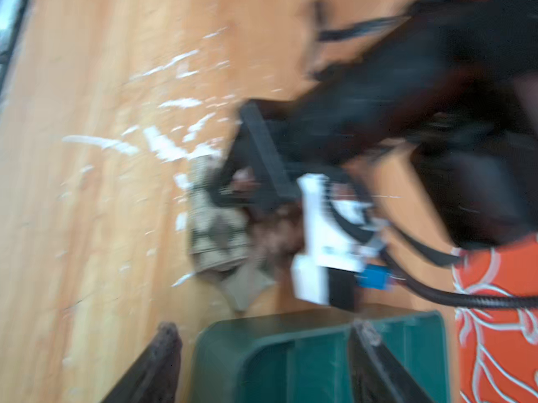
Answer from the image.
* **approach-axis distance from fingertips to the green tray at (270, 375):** 4.2 inches.
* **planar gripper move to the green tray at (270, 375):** Right 0.3 inches; down 8.2 inches.
